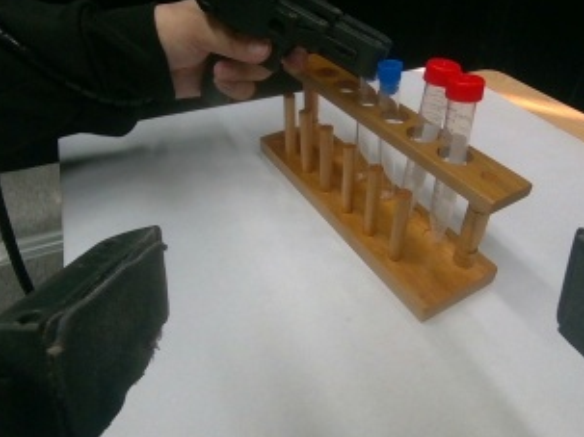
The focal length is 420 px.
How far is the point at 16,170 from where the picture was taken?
140.3cm

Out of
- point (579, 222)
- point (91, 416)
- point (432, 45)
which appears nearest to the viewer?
point (91, 416)

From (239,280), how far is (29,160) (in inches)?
53.36

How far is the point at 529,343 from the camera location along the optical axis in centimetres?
24.8

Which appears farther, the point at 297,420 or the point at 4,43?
the point at 4,43

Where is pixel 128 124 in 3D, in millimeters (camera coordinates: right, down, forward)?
(-139, -81, 368)

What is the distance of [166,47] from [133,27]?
0.025 m

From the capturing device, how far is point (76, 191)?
0.388m

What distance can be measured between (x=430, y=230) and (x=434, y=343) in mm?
84

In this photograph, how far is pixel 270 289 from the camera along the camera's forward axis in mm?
290

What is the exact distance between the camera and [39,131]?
340 millimetres

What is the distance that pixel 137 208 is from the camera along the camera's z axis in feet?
1.197

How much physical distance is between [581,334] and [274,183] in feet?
1.050

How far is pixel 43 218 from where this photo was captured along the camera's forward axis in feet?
4.353

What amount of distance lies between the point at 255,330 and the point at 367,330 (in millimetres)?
71

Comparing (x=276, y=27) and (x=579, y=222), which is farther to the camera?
(x=579, y=222)

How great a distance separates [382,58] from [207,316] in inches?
8.12

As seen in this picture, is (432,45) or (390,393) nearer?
(390,393)

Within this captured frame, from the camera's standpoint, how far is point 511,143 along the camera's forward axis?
0.425 metres

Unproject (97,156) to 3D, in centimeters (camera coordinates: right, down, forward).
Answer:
(-19.2, -6.1, 42.8)

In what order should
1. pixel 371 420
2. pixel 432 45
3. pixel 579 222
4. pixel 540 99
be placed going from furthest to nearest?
pixel 432 45, pixel 540 99, pixel 579 222, pixel 371 420

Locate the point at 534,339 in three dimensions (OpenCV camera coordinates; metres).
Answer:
(0.152, 0.076, 0.250)

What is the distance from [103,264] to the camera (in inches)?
2.81
